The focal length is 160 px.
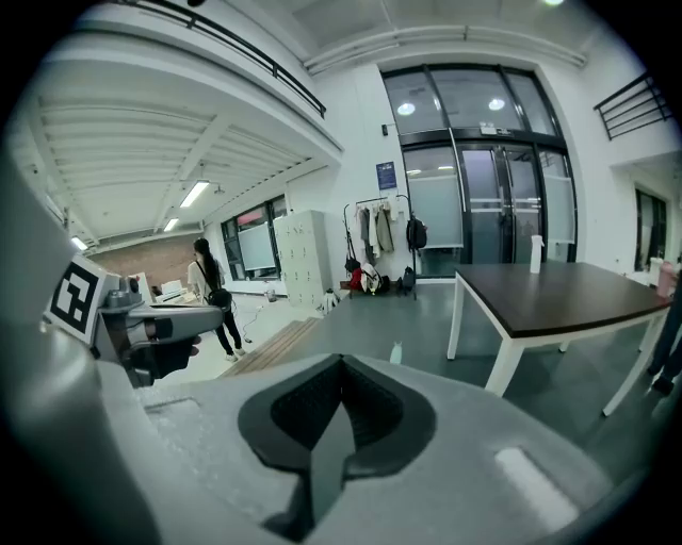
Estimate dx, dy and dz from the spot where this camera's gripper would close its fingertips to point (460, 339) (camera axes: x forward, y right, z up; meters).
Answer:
(1.126, 1.095, -0.537)

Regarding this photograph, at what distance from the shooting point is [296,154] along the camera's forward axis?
8.046 ft

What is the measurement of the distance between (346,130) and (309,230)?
2009 mm

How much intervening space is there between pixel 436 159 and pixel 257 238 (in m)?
4.59

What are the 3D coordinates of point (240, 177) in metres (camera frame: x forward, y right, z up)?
(2.662, -2.075, 1.992)

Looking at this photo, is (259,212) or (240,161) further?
(259,212)

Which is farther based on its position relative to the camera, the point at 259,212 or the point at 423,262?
the point at 259,212

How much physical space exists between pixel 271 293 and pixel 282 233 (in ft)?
5.49

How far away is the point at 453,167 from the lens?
2.15 m

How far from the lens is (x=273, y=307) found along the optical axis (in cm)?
342.7

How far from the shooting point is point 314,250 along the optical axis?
8.937 ft

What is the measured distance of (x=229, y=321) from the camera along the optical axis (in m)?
1.82

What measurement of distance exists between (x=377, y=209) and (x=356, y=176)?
856 mm

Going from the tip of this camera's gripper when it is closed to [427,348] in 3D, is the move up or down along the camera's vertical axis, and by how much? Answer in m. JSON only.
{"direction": "down", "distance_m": 0.585}

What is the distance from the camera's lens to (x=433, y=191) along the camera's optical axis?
239.1 cm

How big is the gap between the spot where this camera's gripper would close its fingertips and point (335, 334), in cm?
168.6

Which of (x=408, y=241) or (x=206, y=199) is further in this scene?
(x=206, y=199)

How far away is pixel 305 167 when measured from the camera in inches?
107.22

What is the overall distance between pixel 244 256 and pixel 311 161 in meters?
3.50

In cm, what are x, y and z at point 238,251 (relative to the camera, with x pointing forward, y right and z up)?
(467.4, -337.7, 75.7)

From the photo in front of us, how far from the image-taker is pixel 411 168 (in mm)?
2412

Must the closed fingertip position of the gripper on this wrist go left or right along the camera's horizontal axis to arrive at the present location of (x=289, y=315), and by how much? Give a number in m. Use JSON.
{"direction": "left", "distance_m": 0.994}

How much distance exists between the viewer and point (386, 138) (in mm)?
2194

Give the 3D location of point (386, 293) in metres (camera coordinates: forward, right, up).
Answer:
(2.629, 0.730, -0.305)

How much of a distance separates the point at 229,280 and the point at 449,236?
21.073 ft
